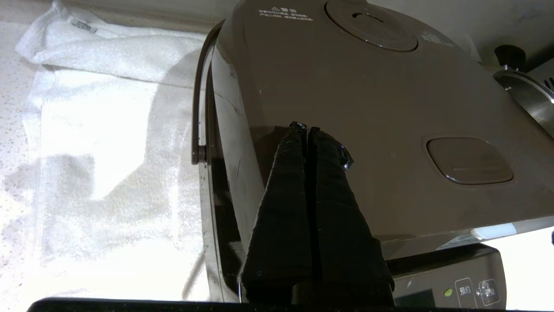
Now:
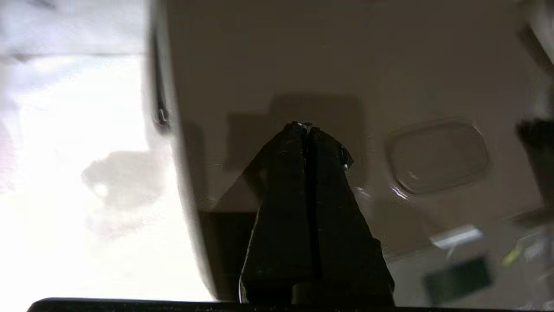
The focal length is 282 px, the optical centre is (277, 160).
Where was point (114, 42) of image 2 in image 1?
[143, 70]
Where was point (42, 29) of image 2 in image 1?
[82, 48]
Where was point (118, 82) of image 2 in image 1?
[141, 105]
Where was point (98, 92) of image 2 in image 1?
[122, 112]
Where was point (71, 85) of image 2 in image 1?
[97, 101]
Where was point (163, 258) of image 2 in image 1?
[159, 272]
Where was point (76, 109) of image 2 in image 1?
[99, 123]
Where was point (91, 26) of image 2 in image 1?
[125, 53]
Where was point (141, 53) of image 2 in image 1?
[166, 84]
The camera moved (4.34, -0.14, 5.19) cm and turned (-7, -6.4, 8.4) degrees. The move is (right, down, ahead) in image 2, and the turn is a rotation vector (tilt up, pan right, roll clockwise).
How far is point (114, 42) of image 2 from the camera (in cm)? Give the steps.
Match in image 1: (143, 70)
Lens distortion: small
Corrected for the turn = (143, 70) rotated by (7, 6.4, -8.4) degrees = (161, 54)
Shift in x = 161 - 114 = 47 px
Pixels from centre = 161 - 277 = -116 px
Depth = (focal length · move right - pixels from centre · move ahead) / shift = (282 · 4.34 - (-116) · 5.19) / 47 = (1223.88 - (-602.04)) / 47 = 1825.92 / 47 = 38.8 cm
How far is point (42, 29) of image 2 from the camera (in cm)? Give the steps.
Match in image 1: (82, 48)
Lens distortion: small
Corrected for the turn = (82, 48) rotated by (7, 6.4, -8.4) degrees = (101, 43)
Shift in x = 101 - 42 = 59 px
Pixels from centre = 101 - 277 = -176 px
Depth = (focal length · move right - pixels from centre · move ahead) / shift = (282 · 4.34 - (-176) · 5.19) / 59 = (1223.88 - (-913.44)) / 59 = 2137.32 / 59 = 36.2 cm
